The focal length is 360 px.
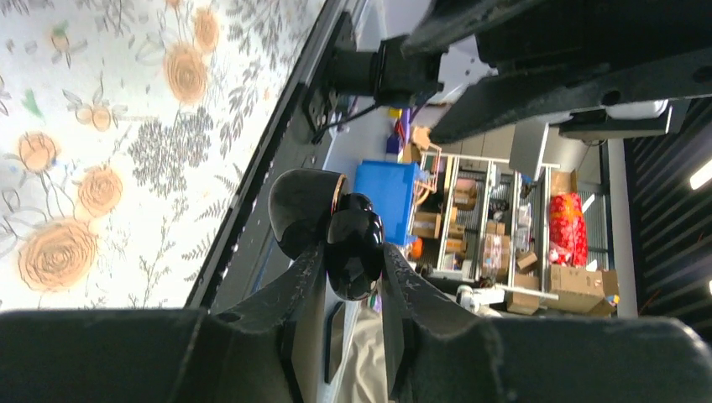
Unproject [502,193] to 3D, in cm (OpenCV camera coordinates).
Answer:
(167.5, -13.6, 416.5)

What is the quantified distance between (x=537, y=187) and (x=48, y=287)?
4.599 meters

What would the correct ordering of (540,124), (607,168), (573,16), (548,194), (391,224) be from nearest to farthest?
(573,16), (391,224), (540,124), (548,194), (607,168)

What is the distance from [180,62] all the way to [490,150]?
4313 millimetres

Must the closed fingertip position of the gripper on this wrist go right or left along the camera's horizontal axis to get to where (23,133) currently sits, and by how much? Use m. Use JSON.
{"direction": "left", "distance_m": 0.159}

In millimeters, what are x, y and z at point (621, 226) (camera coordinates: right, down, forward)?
(2978, 237, 4030)

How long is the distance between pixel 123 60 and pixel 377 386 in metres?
0.999

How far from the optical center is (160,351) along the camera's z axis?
32 millimetres

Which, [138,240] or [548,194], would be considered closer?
[138,240]

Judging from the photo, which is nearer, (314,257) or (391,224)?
(314,257)

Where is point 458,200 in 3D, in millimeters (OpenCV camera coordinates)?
(1162, -58, 4150)

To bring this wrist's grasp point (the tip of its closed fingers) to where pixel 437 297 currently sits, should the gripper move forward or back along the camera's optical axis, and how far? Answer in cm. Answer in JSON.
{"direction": "back", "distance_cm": 6.0}

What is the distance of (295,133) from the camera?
440 millimetres

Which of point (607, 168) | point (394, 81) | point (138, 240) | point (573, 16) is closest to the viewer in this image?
point (573, 16)

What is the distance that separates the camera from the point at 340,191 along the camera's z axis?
5.41 inches

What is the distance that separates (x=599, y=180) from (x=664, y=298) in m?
1.602

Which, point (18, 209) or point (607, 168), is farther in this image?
point (607, 168)

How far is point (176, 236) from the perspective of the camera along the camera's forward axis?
0.276 m

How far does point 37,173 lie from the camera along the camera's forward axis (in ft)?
0.591

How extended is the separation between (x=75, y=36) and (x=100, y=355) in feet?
0.743

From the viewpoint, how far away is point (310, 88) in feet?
1.482

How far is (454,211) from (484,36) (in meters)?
4.143

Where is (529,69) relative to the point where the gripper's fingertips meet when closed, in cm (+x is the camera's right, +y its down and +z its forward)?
(8.6, -8.5, 2.6)

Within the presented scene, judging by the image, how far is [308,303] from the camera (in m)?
0.088

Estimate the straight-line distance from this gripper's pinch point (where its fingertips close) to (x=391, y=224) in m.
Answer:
0.514

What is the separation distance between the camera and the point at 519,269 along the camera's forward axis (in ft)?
12.637

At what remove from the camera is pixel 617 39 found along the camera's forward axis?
162mm
